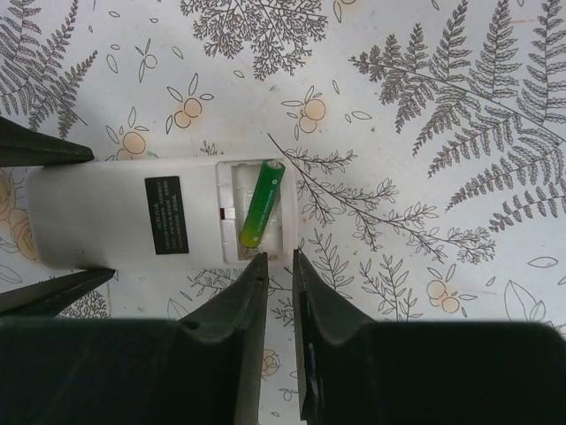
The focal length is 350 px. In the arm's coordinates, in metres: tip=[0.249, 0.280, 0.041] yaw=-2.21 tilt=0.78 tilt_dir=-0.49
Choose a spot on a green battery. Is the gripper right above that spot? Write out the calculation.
Green battery: pixel (271, 172)
Going straight down, the gripper lands at: (287, 250)
Gap right in the image: about -0.004 m
Gap up in the image: about 0.038 m
Image right, in the arm's axes = (cos(yaw), sin(yaw)) = (cos(-2.21), sin(-2.21)) = (-0.597, -0.803)
Image up, in the arm's axes = (-sin(yaw), cos(yaw)) = (0.803, -0.597)
Move = gap right * image right + gap up * image up = -0.004 * (-0.597, -0.803) + 0.038 * (0.803, -0.597) = (0.033, -0.019) m
New position = tip + move = (0.249, 0.280) + (0.033, -0.019) = (0.282, 0.261) m
Length of the move = sqrt(0.033^2 + (-0.019)^2) = 0.038 m
Lined up (within 0.02 m)? 0.038 >= 0.02, so no
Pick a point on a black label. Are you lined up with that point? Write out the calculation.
Black label: pixel (162, 189)
Going straight down, the gripper lands at: (287, 250)
Gap right in the image: about -0.057 m
Gap up in the image: about 0.030 m
Image right, in the arm's axes = (cos(yaw), sin(yaw)) = (cos(-2.21), sin(-2.21)) = (-0.597, -0.803)
Image up, in the arm's axes = (-sin(yaw), cos(yaw)) = (0.803, -0.597)
Move = gap right * image right + gap up * image up = -0.057 * (-0.597, -0.803) + 0.030 * (0.803, -0.597) = (0.058, 0.028) m
New position = tip + move = (0.249, 0.280) + (0.058, 0.028) = (0.307, 0.308) m
Length of the move = sqrt(0.058^2 + 0.028^2) = 0.064 m
Lined up (within 0.02 m)? 0.064 >= 0.02, so no
